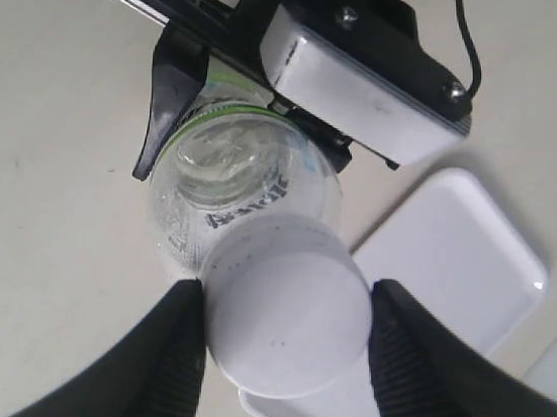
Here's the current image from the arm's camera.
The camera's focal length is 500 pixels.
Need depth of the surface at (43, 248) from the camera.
About 307 mm.

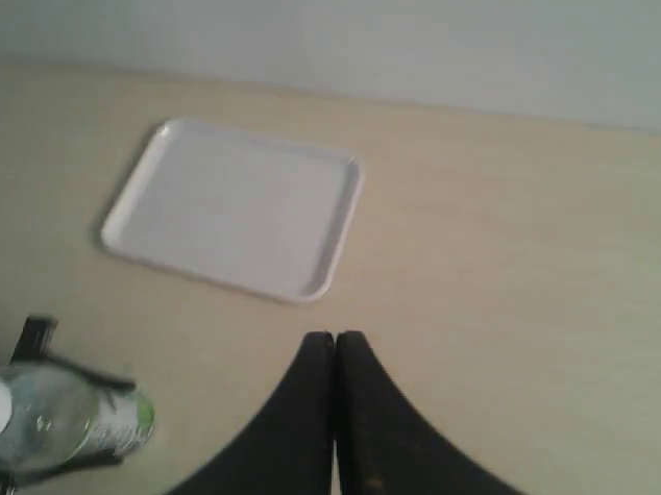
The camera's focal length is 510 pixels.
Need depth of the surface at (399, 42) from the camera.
About 563 mm.

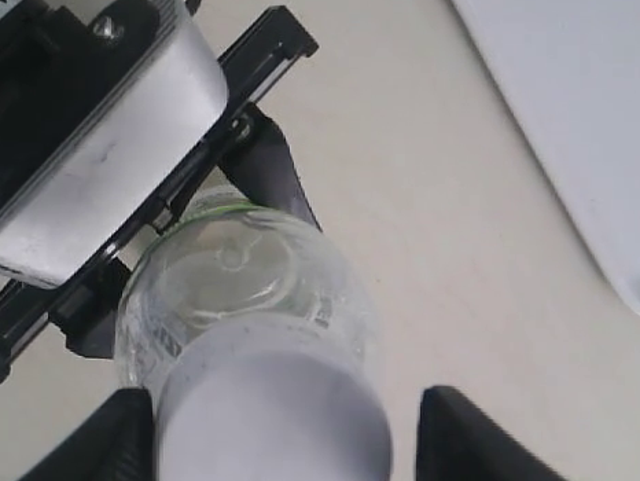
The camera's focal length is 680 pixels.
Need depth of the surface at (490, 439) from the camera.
About 97 mm.

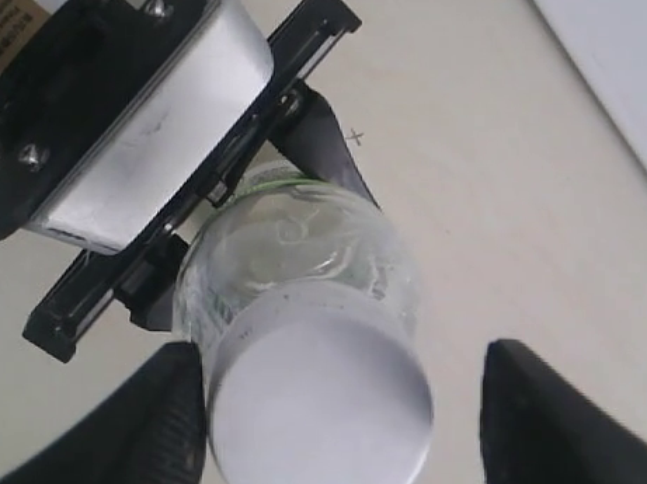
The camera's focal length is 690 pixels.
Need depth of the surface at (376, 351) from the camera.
About 117 mm.

